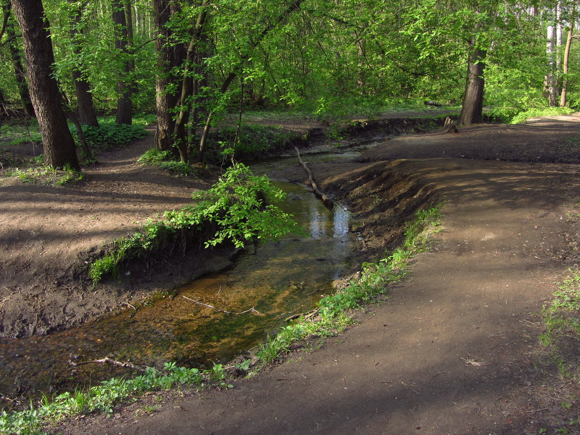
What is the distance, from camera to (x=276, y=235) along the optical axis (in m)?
7.80

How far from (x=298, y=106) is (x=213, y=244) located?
3.46 m

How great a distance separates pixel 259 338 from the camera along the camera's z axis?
19.9 feet

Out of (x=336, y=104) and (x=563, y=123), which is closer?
(x=336, y=104)

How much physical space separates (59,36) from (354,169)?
9811 millimetres

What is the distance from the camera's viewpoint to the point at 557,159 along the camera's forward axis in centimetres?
1209

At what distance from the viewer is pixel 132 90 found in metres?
19.5

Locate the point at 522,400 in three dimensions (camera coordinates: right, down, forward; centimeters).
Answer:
(193, 152, 343)

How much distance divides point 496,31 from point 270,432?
7.37 m

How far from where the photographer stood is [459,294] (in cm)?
551

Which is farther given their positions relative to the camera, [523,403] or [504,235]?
[504,235]

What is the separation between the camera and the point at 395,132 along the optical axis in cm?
2386

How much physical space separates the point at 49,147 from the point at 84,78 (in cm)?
235

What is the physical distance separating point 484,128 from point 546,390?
1494 cm

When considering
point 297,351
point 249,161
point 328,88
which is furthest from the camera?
point 249,161

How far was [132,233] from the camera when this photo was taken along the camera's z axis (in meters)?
7.59

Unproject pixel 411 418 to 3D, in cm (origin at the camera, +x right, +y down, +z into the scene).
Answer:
(99, 163, 335)

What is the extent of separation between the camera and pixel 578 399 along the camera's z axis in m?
3.35

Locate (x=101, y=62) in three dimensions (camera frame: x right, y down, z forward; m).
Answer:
(-3.40, -2.79, 7.44)

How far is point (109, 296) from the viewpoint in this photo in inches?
273

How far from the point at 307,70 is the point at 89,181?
5.64 m

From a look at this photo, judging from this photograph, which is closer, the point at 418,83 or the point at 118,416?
the point at 118,416

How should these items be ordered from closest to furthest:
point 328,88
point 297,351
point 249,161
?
point 297,351, point 328,88, point 249,161
